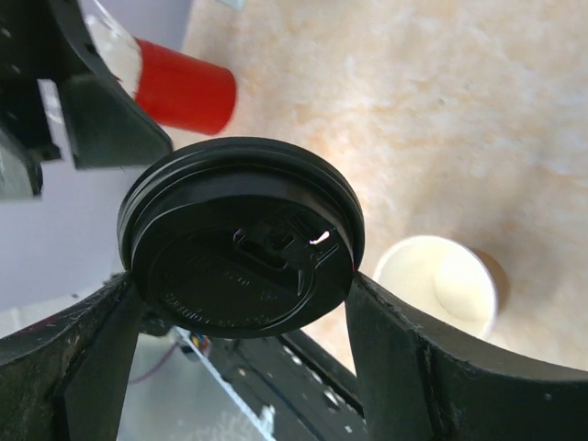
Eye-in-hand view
Prompt: Estimate the distance that separates the black lid @ <239, 248> and point <359, 58>.
A. 0.38 m
B. 0.55 m
C. 0.26 m
Response: A. 0.38 m

Prompt: Is point <73, 31> nearer the camera than the black lid @ <239, 248>, or is it the reverse?
A. point <73, 31>
B. the black lid @ <239, 248>
Response: B. the black lid @ <239, 248>

Prompt: What's the range from the camera to point <246, 164>?
A. 0.35 m
B. 0.20 m
C. 0.12 m
Response: C. 0.12 m

